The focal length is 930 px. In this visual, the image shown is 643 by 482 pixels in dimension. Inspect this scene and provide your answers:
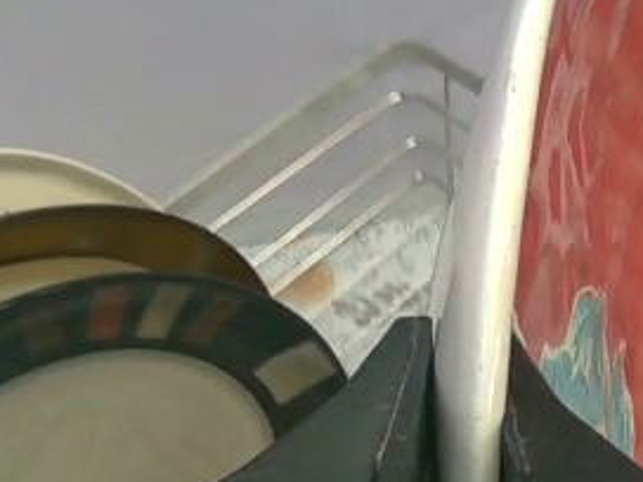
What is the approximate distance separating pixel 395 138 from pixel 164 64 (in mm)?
133

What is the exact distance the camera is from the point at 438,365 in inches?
4.61

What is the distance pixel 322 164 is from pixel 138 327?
0.241 metres

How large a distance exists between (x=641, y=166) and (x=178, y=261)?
195 mm

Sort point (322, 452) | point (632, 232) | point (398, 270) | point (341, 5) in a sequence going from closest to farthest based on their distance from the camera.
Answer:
point (322, 452) < point (632, 232) < point (341, 5) < point (398, 270)

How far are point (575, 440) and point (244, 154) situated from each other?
1.470 ft

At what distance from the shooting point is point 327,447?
94mm

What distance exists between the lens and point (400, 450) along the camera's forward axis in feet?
0.306

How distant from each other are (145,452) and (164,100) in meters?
0.219

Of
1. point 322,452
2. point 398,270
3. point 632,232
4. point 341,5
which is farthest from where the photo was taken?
point 398,270

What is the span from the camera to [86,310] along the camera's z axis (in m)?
0.299

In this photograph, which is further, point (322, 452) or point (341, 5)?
point (341, 5)

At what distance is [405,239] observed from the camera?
52.8 centimetres

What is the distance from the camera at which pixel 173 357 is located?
1.094 feet

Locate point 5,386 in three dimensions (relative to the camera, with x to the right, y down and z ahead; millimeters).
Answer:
(-96, 45, 303)

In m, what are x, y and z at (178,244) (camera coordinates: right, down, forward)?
(-0.052, 0.001, 0.359)

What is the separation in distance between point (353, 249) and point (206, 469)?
196 mm

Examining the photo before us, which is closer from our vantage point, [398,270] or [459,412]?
[459,412]

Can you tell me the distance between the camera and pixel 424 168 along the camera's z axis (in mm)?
542

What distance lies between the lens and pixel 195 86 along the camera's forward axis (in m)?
0.498

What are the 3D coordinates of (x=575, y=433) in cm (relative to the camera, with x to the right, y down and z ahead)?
(2.7, 2.0, 9.4)

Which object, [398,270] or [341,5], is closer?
[341,5]

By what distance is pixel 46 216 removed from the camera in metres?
0.318
